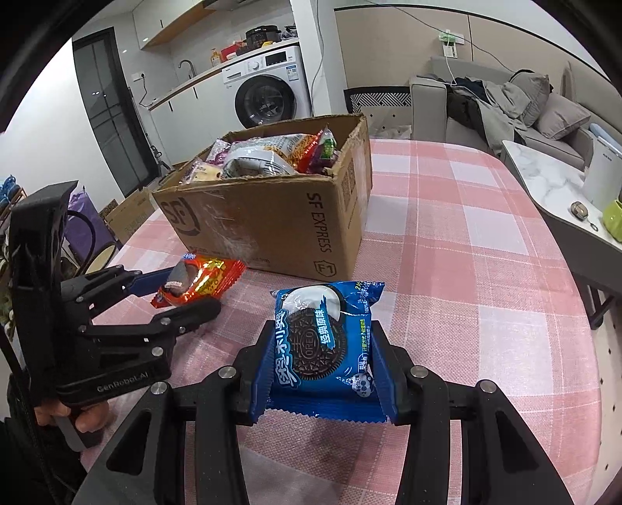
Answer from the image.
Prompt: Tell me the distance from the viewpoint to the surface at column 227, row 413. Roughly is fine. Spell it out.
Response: Six centimetres

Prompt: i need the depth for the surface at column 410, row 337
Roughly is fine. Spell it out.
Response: Eighteen centimetres

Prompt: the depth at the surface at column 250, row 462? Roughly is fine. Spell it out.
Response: Thirteen centimetres

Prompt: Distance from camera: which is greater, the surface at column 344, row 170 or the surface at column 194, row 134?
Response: The surface at column 194, row 134

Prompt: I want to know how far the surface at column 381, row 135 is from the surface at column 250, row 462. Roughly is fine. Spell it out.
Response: Two hundred thirty-two centimetres

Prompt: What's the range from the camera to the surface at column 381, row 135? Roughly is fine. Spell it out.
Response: One hundred ninety centimetres

